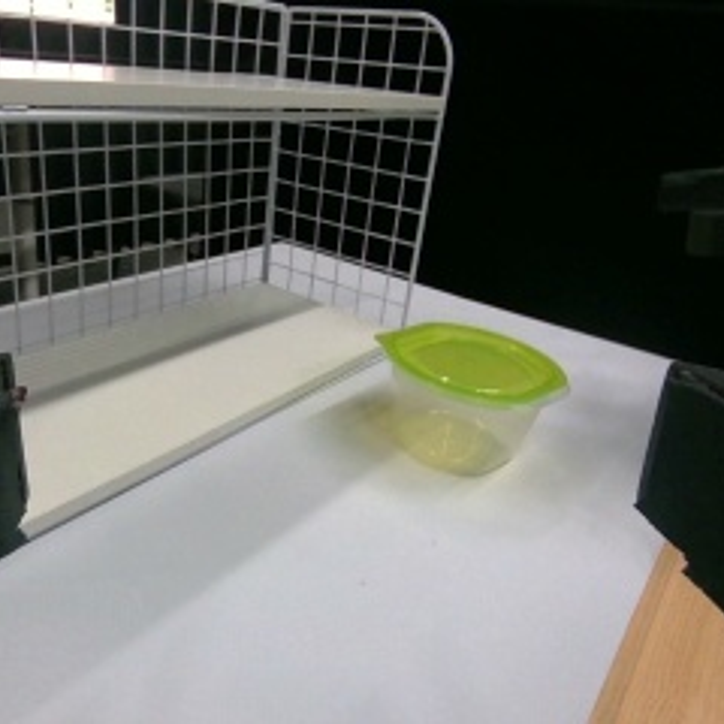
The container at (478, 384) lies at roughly 36.6 cm from the camera.
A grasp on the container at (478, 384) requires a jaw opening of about 9.9 cm.
